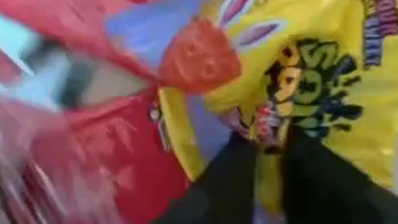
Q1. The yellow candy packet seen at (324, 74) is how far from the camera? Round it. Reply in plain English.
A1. From where the picture was taken, the yellow candy packet seen at (324, 74) is about 0.10 m away.

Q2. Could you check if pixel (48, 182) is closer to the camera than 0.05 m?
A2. no

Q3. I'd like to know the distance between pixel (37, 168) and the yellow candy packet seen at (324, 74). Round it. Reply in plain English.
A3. The Euclidean distance from pixel (37, 168) to the yellow candy packet seen at (324, 74) measures 0.07 m.

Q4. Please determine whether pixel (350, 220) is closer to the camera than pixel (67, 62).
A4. yes

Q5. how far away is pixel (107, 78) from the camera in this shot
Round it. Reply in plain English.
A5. In this image, the depth of pixel (107, 78) is roughly 0.11 m.

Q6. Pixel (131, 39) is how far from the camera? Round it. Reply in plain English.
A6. Pixel (131, 39) is at a depth of 0.10 m.

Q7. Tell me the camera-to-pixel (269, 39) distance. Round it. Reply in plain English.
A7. The z-distance from the camera to pixel (269, 39) is 0.09 m.

